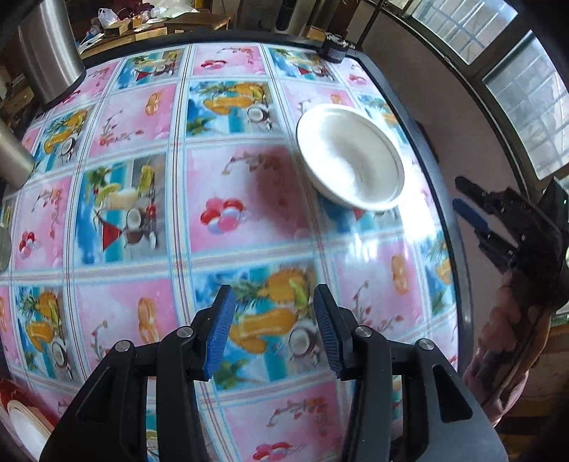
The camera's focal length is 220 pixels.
How far apart are pixel (261,325) and pixel (419,78) in real space, point to point? A rough figure will do.
1389 millimeters
How far is pixel (303,202) from where the picture was taken? A rough figure will do.
248 millimeters
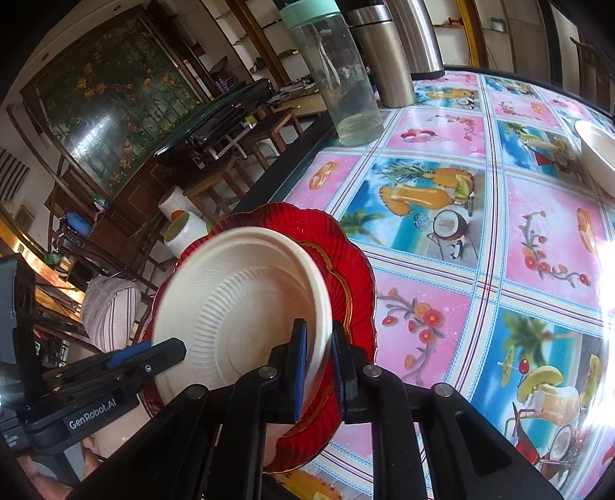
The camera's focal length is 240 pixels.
How far apart are pixel (295,455) and pixel (516,287) in real space, point to point? A rough figure will do.
171 millimeters
How far is pixel (250,76) from where the picture was taken? A rough figure will do.
2202 millimeters
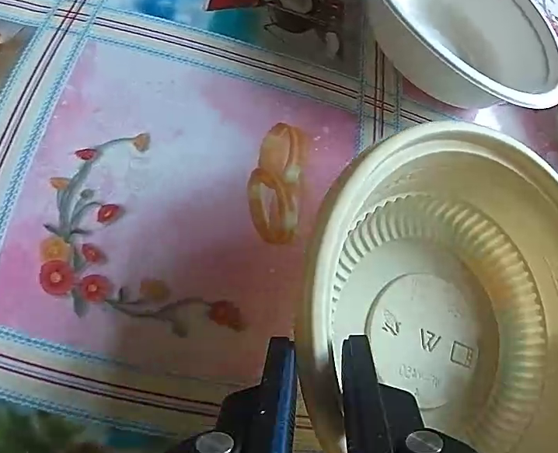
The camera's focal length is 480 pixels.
How far apart are pixel (545,52) and pixel (240,332) in real space, point to point? A rough figure will do.
223 millimeters
How far is pixel (545,52) from where the picture was taken? A rough figure will do.
229 millimeters
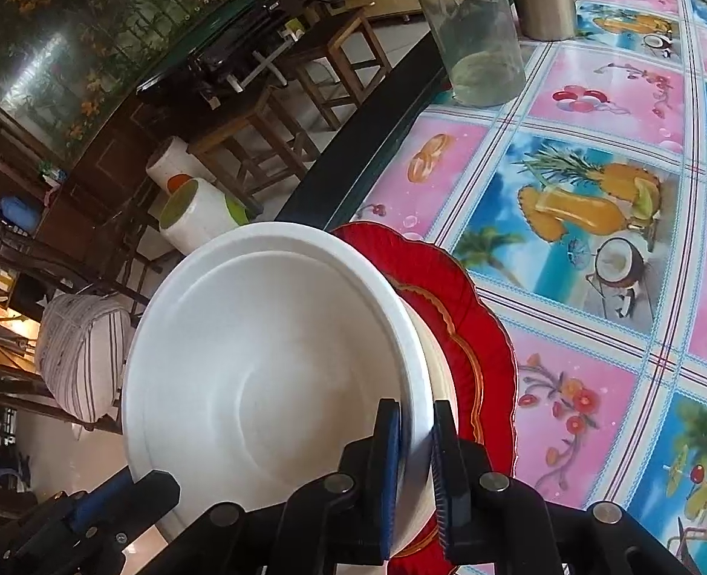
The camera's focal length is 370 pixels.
How far apart are pixel (503,210) and pixel (378,240) in real space, point to point? A rough figure will do.
89 millimeters
How far is pixel (626,480) from where the picture was taken? A rough figure will do.
121 millimeters
